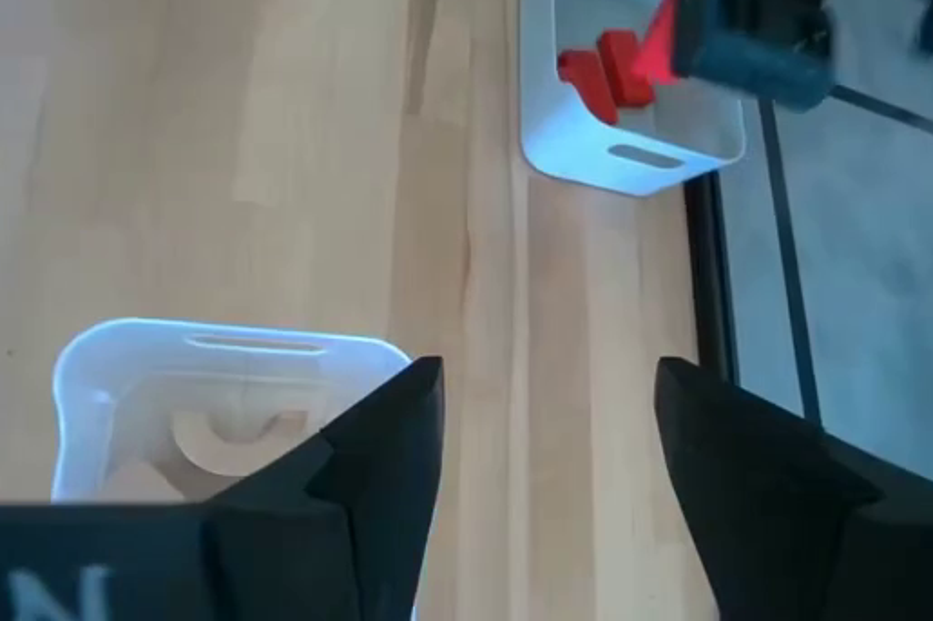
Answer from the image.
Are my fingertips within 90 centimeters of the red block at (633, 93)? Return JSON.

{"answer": true}

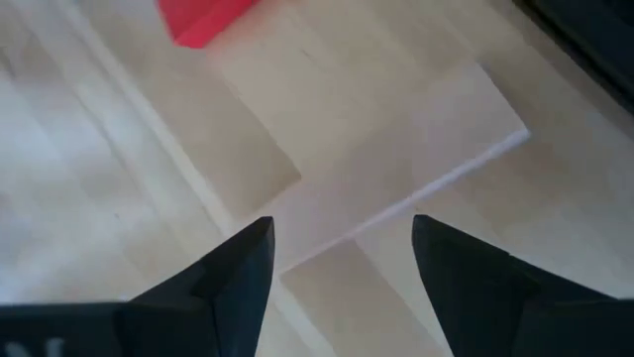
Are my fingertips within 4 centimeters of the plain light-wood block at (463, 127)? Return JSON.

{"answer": false}

